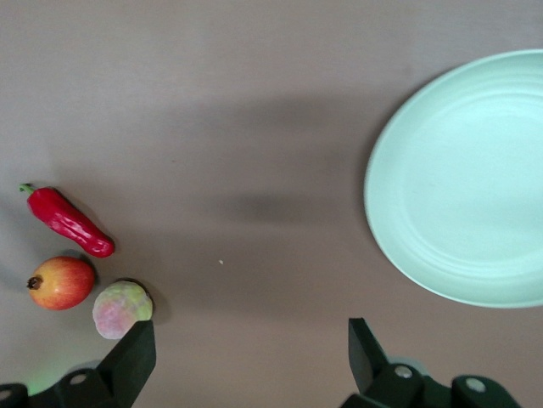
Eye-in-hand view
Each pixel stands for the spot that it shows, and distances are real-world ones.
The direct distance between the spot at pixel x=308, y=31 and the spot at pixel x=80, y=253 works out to 45.1 cm.
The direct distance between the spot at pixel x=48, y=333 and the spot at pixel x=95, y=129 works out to 42.3 cm.
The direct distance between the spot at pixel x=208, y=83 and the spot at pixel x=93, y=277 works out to 34.7 cm.
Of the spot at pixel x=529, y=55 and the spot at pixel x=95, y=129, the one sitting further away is the spot at pixel x=95, y=129.
